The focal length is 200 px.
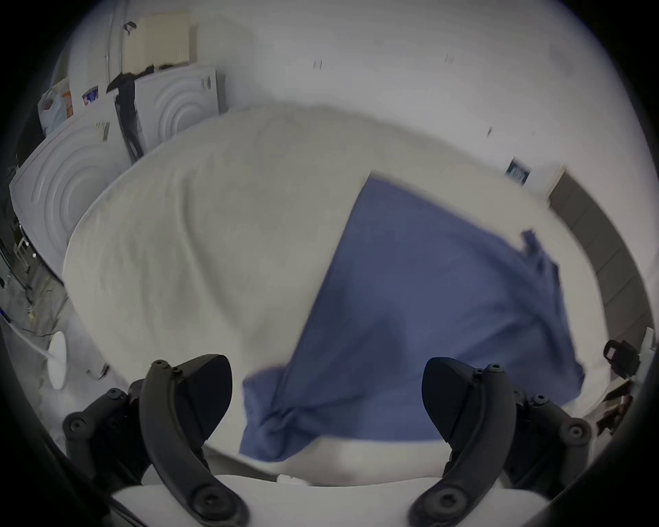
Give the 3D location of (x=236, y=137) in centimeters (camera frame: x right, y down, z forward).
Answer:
(-27.8, -38.0, 45.9)

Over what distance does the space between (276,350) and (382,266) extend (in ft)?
0.478

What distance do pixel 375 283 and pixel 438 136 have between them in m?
1.078

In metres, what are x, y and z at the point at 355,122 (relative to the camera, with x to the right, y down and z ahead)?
(0.107, -0.594, 0.673)

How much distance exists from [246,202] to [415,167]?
1.389 feet

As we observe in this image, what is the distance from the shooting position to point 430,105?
0.697 metres

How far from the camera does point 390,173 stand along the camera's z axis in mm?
393

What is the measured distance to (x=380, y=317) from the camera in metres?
0.185

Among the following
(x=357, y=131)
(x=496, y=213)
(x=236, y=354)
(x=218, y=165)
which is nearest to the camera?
(x=236, y=354)

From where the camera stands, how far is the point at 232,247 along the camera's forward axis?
0.231 m

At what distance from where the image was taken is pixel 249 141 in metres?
0.436

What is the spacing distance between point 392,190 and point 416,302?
9.02 inches

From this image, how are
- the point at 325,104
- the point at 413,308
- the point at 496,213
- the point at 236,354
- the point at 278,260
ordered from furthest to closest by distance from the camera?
the point at 325,104
the point at 496,213
the point at 278,260
the point at 413,308
the point at 236,354

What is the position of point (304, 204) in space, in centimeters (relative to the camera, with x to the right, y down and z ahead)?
(-3.9, -9.4, 29.3)

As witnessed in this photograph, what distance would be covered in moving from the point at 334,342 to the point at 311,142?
48.2 centimetres

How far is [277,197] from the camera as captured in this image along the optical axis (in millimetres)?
296

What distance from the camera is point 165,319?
16.4 cm

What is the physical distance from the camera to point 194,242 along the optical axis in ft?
0.746

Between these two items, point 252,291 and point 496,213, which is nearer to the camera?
point 252,291

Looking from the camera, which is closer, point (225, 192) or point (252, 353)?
point (252, 353)

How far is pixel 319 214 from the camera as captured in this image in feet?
0.927

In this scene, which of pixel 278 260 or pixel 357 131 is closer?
pixel 278 260

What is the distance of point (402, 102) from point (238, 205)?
3.319 ft
